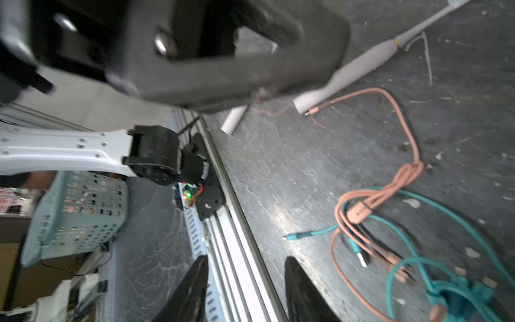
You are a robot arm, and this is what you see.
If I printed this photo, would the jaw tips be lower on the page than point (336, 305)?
No.

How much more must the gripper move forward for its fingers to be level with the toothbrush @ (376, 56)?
198 mm.

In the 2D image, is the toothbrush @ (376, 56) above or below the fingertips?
Above.

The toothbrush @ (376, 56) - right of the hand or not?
Yes.

